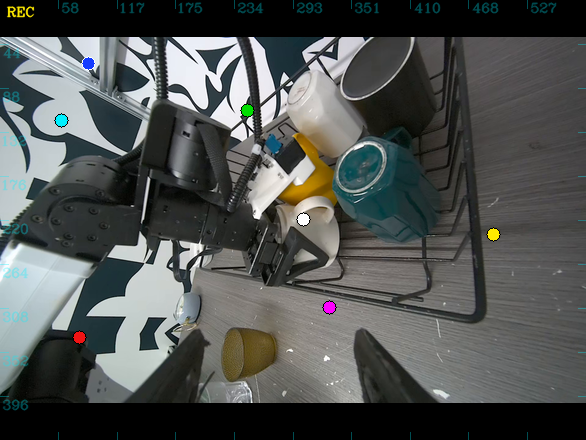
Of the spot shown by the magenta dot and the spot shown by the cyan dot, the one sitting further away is the spot shown by the cyan dot.
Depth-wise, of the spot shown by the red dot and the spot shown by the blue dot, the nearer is the spot shown by the red dot.
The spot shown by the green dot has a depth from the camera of 25.7 in.
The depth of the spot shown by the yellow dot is 8.2 in.
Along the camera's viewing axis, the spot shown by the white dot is 10.0 in out.
